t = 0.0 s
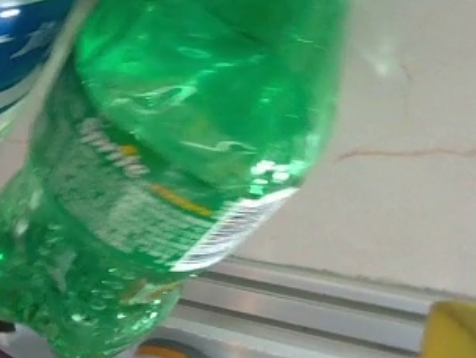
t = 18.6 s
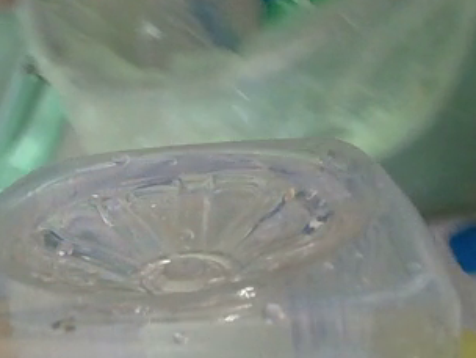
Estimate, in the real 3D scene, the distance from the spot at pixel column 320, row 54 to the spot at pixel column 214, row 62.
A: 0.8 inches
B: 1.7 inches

B

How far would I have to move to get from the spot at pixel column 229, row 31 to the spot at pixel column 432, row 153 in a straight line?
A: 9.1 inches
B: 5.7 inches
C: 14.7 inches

B

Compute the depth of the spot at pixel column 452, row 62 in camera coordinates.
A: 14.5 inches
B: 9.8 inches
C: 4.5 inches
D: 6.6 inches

B

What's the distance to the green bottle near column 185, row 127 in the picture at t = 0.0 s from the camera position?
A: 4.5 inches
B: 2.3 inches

A

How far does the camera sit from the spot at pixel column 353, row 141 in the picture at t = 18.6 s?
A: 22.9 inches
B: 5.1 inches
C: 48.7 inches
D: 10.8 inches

D

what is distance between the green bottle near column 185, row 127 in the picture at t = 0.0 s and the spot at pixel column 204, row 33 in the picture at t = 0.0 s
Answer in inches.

0.7 inches.

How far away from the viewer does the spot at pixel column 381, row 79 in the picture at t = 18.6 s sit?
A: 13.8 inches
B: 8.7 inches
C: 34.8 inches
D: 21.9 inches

B

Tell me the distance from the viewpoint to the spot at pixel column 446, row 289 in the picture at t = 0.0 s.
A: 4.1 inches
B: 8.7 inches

B

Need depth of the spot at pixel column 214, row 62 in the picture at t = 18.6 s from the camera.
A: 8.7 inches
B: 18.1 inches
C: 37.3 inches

A

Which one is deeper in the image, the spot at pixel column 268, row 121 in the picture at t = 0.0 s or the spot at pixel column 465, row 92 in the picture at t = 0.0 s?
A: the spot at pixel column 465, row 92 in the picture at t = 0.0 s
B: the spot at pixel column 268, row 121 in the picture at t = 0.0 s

A

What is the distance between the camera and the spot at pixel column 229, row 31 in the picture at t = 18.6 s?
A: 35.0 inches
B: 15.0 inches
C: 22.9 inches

B

